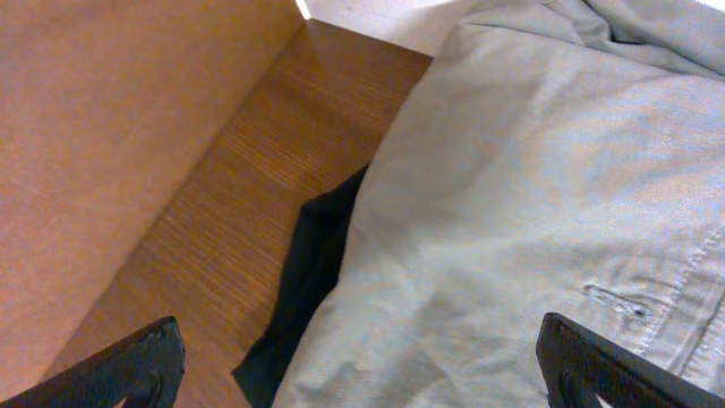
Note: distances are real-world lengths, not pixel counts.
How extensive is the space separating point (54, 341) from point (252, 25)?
30.7 centimetres

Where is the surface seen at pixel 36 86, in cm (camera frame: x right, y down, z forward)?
(-19.3, -7.0, 21.4)

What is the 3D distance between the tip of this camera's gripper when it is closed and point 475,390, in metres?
0.120

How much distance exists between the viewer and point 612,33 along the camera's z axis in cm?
20.5

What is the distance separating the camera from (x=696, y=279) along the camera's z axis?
16.3 centimetres

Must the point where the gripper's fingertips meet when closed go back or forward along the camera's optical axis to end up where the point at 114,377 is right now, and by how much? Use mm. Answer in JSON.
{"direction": "back", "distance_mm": 26}

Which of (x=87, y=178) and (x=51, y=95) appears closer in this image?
(x=51, y=95)

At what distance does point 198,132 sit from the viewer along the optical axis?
1.047 feet

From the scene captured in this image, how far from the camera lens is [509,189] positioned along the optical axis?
0.190 metres

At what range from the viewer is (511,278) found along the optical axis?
0.184 meters

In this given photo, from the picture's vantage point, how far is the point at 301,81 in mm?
333

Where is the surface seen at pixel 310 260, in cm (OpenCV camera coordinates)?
(-3.5, 3.6, 24.0)

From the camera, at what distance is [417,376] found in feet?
0.623

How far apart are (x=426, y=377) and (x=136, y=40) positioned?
282 mm

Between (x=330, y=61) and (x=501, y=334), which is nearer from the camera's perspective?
(x=501, y=334)

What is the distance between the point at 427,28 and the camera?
0.281 meters

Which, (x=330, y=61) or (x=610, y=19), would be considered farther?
(x=330, y=61)

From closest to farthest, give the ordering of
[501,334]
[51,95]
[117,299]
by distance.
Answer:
[501,334] < [51,95] < [117,299]

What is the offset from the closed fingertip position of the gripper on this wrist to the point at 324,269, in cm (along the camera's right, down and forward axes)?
(-2.4, 0.7, 13.8)

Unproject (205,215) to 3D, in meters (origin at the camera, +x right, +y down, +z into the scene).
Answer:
(-0.134, 0.009, 0.309)

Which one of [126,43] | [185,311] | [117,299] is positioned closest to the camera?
[126,43]

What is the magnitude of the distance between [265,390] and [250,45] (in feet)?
0.917

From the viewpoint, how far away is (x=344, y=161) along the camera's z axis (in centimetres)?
29.1

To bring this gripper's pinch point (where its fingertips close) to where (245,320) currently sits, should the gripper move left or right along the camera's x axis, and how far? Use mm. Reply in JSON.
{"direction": "left", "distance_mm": 85}

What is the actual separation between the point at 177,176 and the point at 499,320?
0.279m

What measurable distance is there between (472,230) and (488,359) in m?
0.065

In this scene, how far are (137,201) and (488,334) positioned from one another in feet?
0.923
